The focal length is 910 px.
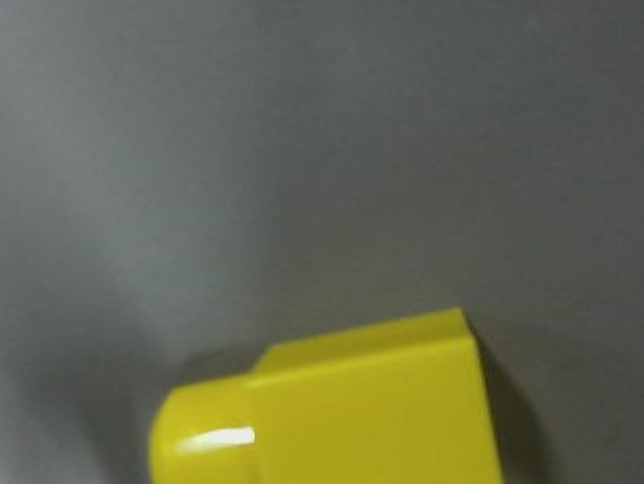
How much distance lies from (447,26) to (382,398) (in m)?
0.070

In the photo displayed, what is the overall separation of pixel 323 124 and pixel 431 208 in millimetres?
25

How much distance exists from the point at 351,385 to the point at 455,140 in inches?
2.12

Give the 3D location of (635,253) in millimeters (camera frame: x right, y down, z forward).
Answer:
(57, 2, 166)

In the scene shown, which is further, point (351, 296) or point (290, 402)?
point (351, 296)

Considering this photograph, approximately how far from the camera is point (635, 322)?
167mm

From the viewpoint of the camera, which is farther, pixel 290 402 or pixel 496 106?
pixel 496 106

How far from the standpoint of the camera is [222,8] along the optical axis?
16.8cm

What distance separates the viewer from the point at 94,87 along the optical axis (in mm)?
171

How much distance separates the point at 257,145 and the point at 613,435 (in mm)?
86

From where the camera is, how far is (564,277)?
0.168 meters

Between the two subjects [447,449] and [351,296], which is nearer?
[447,449]

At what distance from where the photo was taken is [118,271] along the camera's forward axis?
174mm

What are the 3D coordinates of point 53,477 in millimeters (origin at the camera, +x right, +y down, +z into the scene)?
(-53, 46, 178)

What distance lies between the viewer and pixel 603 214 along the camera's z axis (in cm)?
16.6

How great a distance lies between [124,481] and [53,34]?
3.41 inches

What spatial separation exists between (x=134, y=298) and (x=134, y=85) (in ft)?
0.132

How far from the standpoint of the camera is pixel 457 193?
168 mm

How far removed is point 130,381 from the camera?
175 millimetres

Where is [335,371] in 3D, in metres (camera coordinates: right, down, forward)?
(0.002, 0.020, 0.138)

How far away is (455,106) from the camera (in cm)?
16.7
